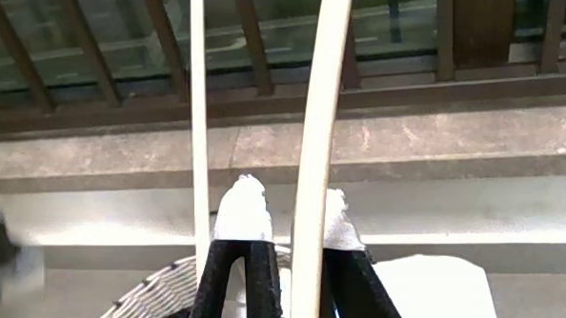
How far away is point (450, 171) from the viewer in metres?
0.85

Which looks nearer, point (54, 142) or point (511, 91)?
point (511, 91)

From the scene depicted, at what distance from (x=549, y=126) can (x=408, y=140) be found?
6.88 inches

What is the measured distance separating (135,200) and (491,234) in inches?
22.16

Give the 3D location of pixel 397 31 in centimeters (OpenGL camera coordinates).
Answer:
(15.4, 17.2, -89.5)

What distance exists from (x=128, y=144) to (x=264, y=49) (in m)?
0.27

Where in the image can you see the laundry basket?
(130, 311)

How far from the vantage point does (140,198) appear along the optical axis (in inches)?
40.50

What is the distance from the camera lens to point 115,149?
990 mm

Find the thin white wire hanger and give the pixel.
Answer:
(315, 168)

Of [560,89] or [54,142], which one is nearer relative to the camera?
[560,89]

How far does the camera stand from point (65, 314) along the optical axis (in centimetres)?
108.5

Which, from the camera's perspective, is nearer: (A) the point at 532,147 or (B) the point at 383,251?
(A) the point at 532,147

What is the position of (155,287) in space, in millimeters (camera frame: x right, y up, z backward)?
(-151, -151, -721)

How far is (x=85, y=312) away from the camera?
1081 millimetres

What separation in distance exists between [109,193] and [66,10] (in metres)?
0.30

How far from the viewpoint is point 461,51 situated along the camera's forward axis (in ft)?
2.84

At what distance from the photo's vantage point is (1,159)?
3.400 ft

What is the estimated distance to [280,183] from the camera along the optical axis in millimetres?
921
